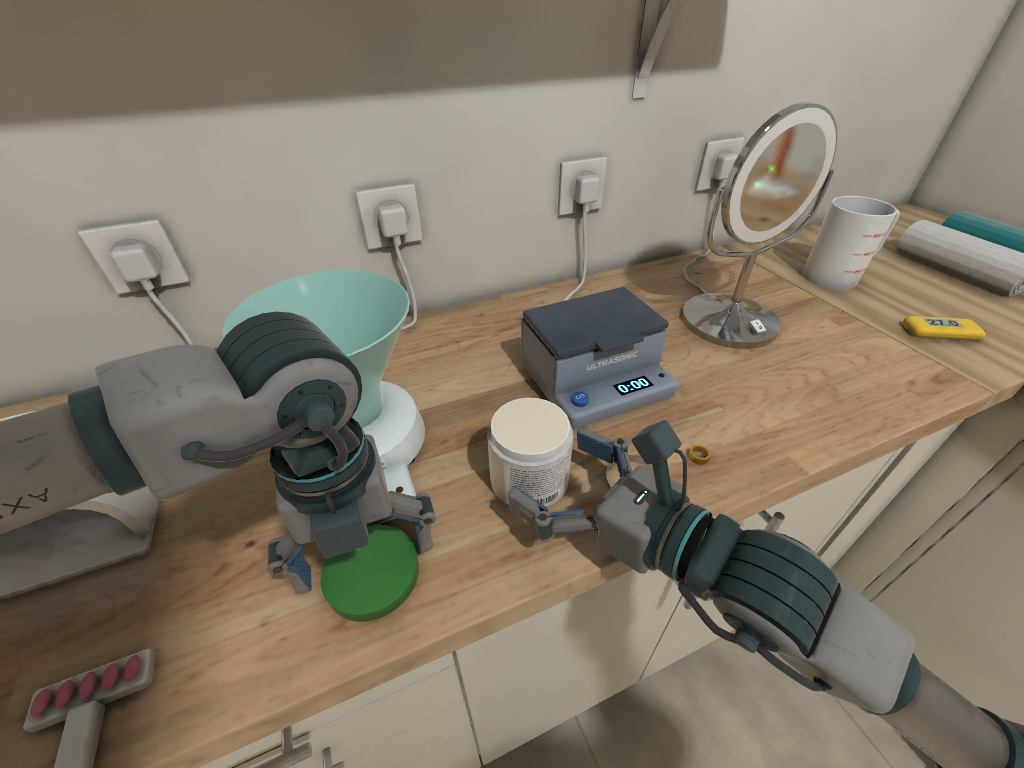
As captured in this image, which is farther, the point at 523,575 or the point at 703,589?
the point at 523,575

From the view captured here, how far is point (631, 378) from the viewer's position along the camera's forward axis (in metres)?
0.606

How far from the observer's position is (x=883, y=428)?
574 mm

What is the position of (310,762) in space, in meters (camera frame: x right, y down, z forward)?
(-0.241, 0.453, 0.550)

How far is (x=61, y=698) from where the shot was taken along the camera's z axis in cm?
35.0

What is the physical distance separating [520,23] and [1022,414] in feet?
3.002

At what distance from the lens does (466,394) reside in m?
0.631

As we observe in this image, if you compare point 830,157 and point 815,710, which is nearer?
point 830,157

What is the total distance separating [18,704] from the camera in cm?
36.1

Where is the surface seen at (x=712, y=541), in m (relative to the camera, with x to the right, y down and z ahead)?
(0.155, 0.122, 0.356)

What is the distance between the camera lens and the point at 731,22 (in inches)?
27.73

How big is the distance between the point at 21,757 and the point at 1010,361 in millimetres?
1180

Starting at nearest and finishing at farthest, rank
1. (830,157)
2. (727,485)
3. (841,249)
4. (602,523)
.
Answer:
(602,523)
(727,485)
(830,157)
(841,249)

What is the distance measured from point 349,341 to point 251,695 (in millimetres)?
334

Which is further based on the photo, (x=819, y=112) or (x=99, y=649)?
(x=819, y=112)

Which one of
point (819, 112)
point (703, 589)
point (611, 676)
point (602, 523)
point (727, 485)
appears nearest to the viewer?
point (703, 589)

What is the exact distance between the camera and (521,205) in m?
0.748

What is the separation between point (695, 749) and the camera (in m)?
1.057

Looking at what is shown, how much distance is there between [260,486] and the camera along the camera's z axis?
20.38 inches

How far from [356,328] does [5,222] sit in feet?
1.345

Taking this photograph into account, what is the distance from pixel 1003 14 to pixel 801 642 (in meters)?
1.344

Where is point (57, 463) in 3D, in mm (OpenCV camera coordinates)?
(-202, 35, 204)

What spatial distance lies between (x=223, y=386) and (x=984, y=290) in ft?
3.848
